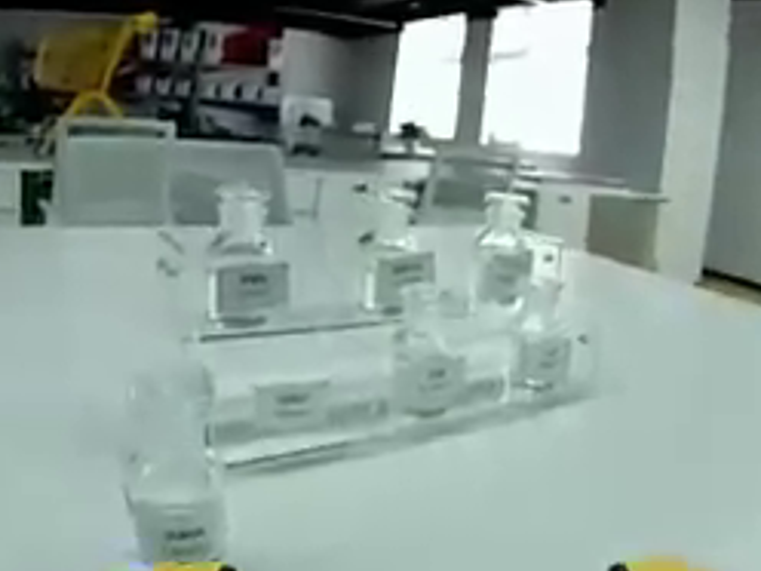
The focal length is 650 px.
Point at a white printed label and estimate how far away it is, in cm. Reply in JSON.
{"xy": [431, 382], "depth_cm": 43.8}
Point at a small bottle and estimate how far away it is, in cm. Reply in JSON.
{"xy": [504, 259], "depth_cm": 53.0}
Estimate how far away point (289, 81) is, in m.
5.67
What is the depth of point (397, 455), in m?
0.40
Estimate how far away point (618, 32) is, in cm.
444.8
